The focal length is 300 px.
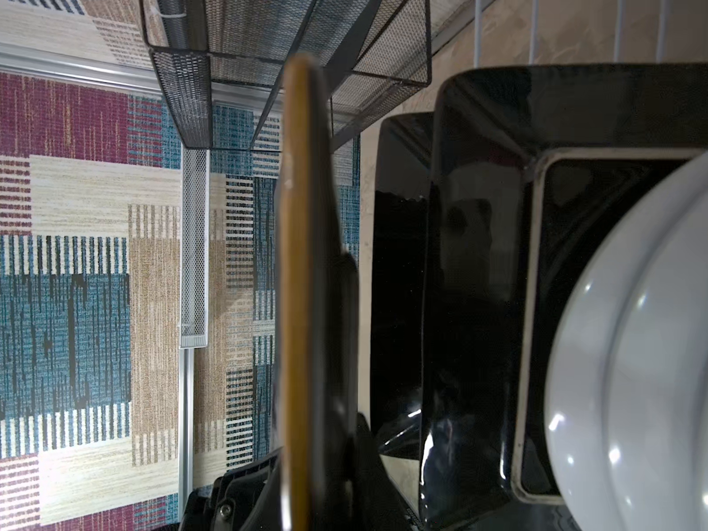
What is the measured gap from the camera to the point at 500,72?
0.432 ft

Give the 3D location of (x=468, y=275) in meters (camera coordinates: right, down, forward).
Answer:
(0.051, 0.004, 0.139)

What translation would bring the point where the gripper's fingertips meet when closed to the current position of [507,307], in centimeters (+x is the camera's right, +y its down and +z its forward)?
(7.5, -3.2, 4.2)

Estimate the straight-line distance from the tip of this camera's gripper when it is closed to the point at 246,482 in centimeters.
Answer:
13.8

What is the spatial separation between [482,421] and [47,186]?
0.775 meters

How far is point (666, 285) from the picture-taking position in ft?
0.353

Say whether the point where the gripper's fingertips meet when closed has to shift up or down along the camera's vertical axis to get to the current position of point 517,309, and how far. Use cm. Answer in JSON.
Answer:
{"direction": "up", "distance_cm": 3.2}

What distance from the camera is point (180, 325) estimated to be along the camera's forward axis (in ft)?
1.986

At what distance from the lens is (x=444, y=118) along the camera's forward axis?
5.27 inches

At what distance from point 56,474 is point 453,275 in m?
0.849

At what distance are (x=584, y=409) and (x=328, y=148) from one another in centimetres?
13.4

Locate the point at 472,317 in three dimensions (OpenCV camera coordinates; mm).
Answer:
(53, 22, 142)

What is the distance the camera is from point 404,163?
18.4cm

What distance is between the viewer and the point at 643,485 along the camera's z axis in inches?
4.32

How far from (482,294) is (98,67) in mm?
762

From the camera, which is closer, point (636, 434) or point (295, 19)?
point (636, 434)

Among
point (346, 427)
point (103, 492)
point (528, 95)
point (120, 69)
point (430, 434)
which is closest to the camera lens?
point (346, 427)

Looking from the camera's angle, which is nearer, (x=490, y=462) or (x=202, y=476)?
(x=490, y=462)

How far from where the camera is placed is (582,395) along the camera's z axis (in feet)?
0.399

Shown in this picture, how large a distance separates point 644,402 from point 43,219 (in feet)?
2.666

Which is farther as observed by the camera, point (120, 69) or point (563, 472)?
point (120, 69)

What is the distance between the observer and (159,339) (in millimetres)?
615

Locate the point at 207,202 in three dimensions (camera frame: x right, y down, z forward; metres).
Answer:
(-0.309, -0.123, 0.598)

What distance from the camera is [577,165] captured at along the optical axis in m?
0.125

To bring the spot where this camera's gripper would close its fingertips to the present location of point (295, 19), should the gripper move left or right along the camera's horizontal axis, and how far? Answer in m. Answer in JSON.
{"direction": "left", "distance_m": 0.082}

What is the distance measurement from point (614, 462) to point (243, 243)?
2.219 ft

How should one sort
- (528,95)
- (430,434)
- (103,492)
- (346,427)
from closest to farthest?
(346,427) → (528,95) → (430,434) → (103,492)
